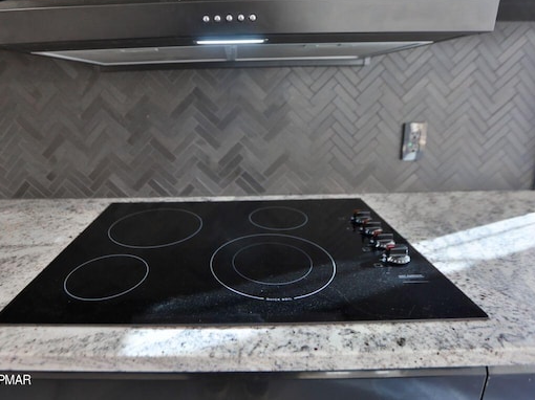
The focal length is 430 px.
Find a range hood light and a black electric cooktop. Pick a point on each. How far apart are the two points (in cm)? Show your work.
Range hood light: at (230, 41), depth ≈ 72.9 cm
Black electric cooktop: at (236, 266), depth ≈ 79.0 cm
Gap in the image plane ≈ 39.4 cm
Depth gap = 79.0 − 72.9 = 6.1 cm
Total distance = √(gap in the image plane² + depth gap²) = √(39.4² + 6.1²) = 39.9 cm
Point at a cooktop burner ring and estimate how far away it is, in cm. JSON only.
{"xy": [275, 288], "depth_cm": 71.6}
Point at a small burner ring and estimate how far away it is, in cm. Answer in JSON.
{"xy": [278, 218], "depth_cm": 98.6}
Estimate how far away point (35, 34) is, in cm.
66.7
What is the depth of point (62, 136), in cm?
109.0
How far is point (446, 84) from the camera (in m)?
1.044
